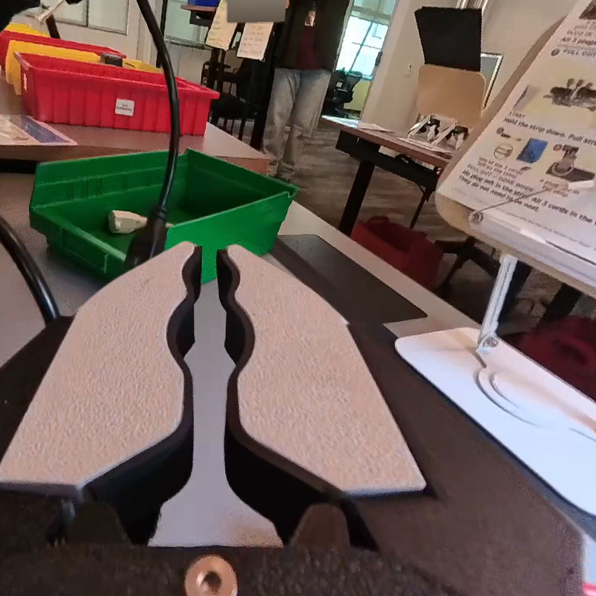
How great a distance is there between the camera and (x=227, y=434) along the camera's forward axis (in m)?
0.075

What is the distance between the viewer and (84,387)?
0.242ft

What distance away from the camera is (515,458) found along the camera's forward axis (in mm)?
431

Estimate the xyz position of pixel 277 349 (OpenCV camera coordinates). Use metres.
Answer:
(-0.005, 0.010, 0.089)

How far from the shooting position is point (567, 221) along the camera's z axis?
42.4 centimetres

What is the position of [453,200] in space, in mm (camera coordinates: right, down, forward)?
(153, -103, 493)

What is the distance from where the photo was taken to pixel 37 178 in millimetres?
462

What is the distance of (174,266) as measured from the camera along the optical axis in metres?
0.109

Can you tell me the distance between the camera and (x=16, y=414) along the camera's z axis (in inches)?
2.64

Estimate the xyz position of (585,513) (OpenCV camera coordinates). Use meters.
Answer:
(0.212, 0.164, 0.400)

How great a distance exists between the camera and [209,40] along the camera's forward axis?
295.1cm

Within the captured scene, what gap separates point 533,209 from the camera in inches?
17.41

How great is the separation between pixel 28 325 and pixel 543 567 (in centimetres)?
42.0

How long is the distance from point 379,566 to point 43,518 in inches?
1.70
